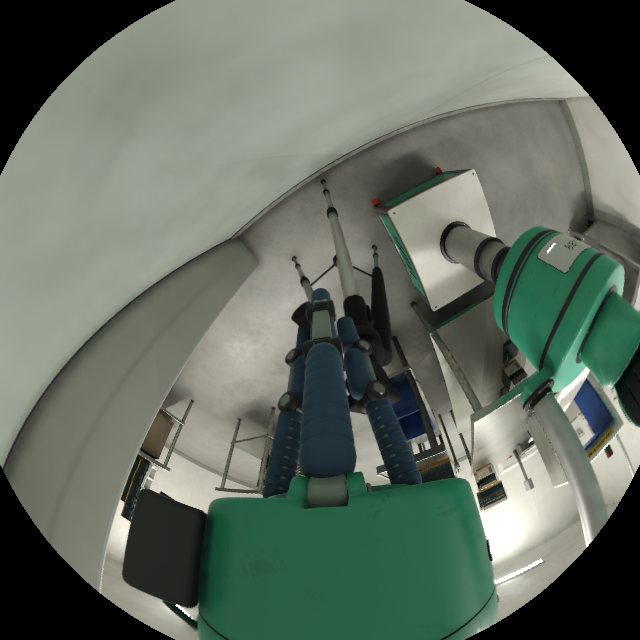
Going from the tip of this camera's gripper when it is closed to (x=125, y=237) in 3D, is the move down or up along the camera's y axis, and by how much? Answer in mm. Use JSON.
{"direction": "up", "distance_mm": 106}

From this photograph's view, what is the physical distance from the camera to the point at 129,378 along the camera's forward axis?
12.26 inches

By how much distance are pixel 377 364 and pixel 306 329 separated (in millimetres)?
88

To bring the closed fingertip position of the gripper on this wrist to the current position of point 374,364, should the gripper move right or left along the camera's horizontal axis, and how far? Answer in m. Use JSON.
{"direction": "right", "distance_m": 0.049}

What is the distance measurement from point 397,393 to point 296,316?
0.119 meters

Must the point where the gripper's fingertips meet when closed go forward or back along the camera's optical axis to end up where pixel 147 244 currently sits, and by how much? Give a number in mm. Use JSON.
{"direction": "forward", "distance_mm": 70}

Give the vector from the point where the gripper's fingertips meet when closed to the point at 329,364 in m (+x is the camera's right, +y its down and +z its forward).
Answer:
(0.000, 0.013, -0.097)

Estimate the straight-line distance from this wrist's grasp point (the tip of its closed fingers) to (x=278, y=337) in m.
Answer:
1.302

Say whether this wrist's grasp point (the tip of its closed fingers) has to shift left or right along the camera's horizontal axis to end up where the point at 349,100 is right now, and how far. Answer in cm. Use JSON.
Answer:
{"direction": "right", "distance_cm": 4.5}

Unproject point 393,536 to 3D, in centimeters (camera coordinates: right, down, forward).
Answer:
(1.4, 4.1, 2.3)

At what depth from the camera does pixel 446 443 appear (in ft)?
8.602

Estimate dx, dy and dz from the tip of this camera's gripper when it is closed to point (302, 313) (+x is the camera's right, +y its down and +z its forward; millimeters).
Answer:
(-17, -8, -19)

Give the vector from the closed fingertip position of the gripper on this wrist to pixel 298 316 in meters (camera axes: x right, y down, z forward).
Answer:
(-0.020, -0.006, -0.018)

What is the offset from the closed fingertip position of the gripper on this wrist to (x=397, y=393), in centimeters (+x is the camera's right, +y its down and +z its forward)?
(7.0, 6.6, 0.8)

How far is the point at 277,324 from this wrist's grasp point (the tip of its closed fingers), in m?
1.239

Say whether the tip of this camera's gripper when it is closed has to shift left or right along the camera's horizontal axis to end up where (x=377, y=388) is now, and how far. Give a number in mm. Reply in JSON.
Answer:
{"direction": "right", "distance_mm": 30}

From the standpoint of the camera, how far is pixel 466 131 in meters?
0.654

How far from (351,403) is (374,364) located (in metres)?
0.046

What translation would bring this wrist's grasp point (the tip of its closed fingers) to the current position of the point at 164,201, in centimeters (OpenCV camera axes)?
(-20.1, -15.4, 1.1)

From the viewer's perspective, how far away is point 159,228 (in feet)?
0.787
